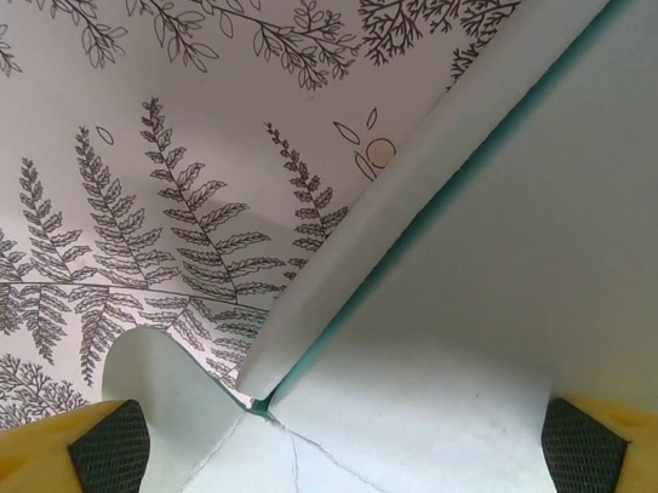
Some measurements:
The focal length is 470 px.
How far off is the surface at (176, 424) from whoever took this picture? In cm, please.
The camera is 9.8 cm from the surface at (176, 424).
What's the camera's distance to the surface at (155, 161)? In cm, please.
The camera is 11.9 cm from the surface at (155, 161).
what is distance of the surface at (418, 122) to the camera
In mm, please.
Estimated at 112 mm.
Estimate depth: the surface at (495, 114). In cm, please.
Somewhere near 8.2 cm.
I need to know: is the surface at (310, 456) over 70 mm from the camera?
Yes
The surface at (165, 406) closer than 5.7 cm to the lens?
No
